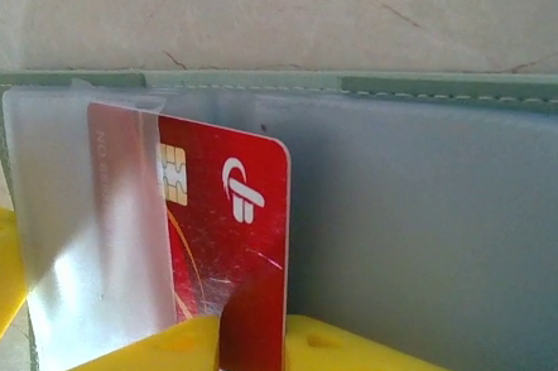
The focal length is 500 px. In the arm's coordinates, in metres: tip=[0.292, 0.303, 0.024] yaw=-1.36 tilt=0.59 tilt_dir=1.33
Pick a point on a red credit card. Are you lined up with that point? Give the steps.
Red credit card: at (224, 215)
Going straight down, the gripper lands at: (250, 341)
Offset right in the picture: about -0.004 m
Offset up in the picture: about 0.026 m
Picture right, in the arm's axes = (cos(yaw), sin(yaw)) = (cos(-1.36), sin(-1.36)) = (0.209, -0.978)
Picture up, in the arm's axes = (-sin(yaw), cos(yaw)) = (0.978, 0.209)
Move = offset right * picture right + offset up * picture up = -0.004 * (0.209, -0.978) + 0.026 * (0.978, 0.209) = (0.025, 0.009) m
Target = tip + move = (0.292, 0.303) + (0.025, 0.009) = (0.317, 0.312) m
Distance to move = sqrt(0.025^2 + 0.009^2) = 0.027 m
Lined up (within 0.02 m)? 0.027 >= 0.02, so no
